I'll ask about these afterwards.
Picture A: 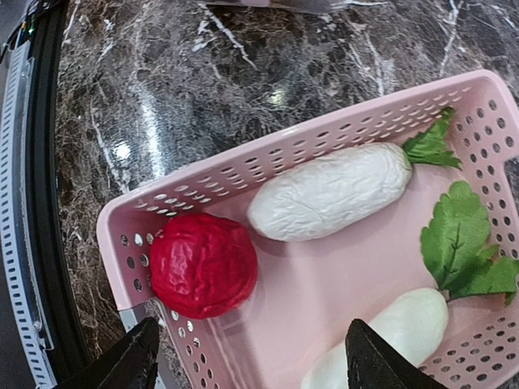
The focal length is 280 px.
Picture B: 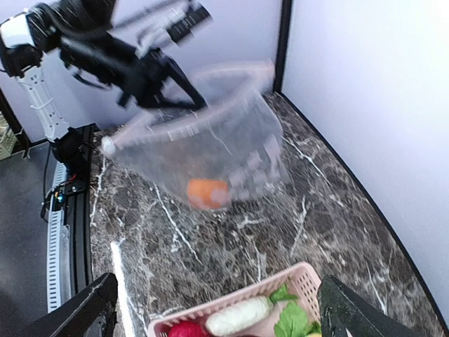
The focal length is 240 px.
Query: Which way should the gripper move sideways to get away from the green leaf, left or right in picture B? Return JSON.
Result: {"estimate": "left"}
